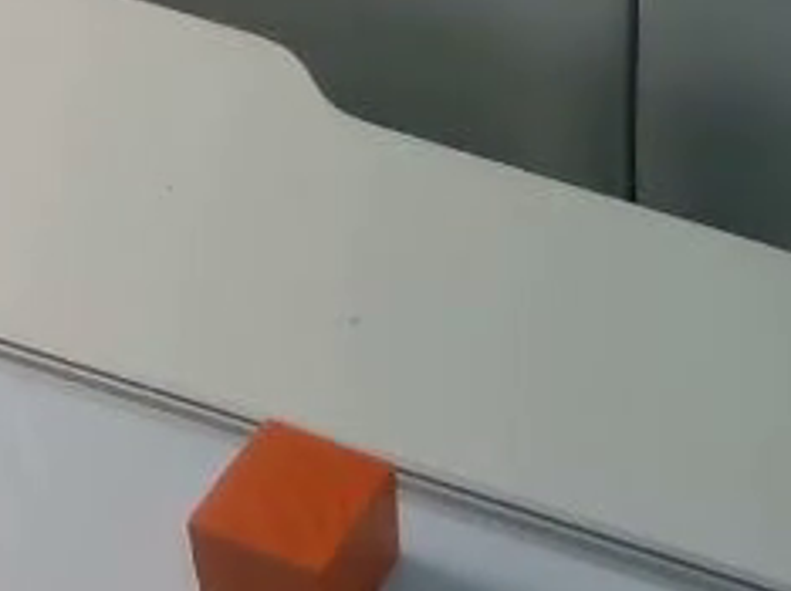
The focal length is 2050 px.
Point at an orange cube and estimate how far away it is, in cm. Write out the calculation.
Location: (295, 531)
Endpoints: (200, 503), (387, 570)
Span in pixels = √((387 - 200)² + (570 - 503)²) = 199 px
Real span ≈ 6.8 cm
Distance from the camera = focal length × real span / span in pixels = 2050 × 6.8 / 199 = 70.1 cm
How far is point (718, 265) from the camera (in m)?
0.818
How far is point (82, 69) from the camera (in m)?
0.883
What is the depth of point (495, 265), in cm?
81.4
